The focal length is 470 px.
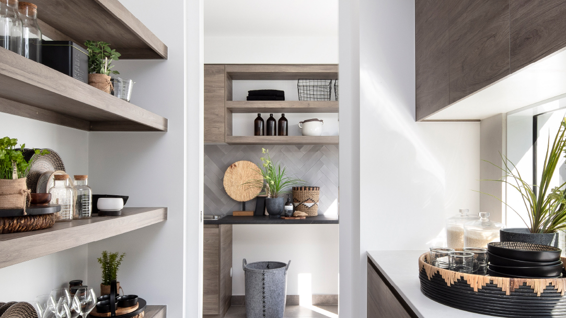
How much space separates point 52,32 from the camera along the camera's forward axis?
2.37 meters

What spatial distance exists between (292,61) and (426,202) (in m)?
2.47

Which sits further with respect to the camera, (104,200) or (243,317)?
(243,317)

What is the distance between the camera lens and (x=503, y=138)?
2039 mm

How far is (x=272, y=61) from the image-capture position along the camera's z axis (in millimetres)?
4393

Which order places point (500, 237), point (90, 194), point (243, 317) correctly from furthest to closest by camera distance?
point (243, 317)
point (90, 194)
point (500, 237)

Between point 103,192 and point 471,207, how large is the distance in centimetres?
193

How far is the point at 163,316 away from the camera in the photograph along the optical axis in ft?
8.27

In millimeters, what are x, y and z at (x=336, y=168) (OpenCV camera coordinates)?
(546, 108, 4573)

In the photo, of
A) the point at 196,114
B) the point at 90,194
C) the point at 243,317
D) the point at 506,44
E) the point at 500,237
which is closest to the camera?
the point at 506,44

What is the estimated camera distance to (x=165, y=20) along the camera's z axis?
8.83 ft

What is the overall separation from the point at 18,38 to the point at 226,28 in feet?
9.02

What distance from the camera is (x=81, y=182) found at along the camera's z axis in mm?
2075

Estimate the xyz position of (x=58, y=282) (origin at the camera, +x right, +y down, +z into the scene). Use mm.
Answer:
(-1088, 622, 2382)

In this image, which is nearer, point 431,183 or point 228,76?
point 431,183

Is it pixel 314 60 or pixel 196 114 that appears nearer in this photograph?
pixel 196 114

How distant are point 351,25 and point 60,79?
1529 millimetres

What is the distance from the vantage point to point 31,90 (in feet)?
5.38

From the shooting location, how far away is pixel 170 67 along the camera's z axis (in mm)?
2662

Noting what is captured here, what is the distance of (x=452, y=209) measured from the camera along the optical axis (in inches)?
88.0

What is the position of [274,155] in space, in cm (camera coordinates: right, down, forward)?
(-6, -1, 452)

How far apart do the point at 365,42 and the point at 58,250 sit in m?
1.60

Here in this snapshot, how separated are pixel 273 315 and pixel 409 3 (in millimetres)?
2682
